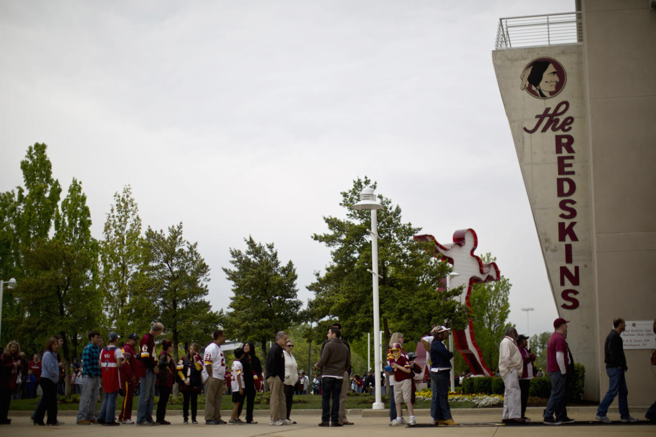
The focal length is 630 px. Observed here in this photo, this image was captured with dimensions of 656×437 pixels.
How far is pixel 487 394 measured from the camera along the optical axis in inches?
818

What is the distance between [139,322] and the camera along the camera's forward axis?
29.5 metres

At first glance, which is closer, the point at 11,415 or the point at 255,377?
the point at 255,377

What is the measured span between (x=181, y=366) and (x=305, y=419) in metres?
3.44

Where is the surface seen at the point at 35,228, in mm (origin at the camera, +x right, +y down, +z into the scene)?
(-16939, 586, 36812)

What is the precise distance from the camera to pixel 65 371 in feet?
93.6

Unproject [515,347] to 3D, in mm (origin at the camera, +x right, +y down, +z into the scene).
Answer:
(3633, 2498, 12320)

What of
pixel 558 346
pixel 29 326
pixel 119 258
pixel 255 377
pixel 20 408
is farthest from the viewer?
pixel 119 258

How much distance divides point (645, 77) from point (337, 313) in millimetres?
13059

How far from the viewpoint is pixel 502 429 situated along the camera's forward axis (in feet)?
35.8

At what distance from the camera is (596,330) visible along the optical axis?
20.3 m

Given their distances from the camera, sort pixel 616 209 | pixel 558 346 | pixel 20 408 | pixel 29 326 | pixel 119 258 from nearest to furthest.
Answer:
pixel 558 346
pixel 616 209
pixel 20 408
pixel 29 326
pixel 119 258

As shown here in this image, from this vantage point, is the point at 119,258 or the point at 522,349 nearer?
the point at 522,349

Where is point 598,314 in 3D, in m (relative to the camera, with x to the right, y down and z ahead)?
(7.22, 2.57, 16.92)

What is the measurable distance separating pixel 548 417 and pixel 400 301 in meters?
10.9

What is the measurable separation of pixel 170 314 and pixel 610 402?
71.5ft

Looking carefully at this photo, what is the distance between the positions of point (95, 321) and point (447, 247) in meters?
17.0

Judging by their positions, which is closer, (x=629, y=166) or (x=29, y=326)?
(x=629, y=166)

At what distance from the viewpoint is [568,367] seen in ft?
39.8

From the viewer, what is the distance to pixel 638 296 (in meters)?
16.7

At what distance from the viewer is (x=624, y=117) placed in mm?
17609

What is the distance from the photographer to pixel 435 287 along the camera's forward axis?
24953mm

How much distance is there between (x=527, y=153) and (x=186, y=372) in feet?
44.1
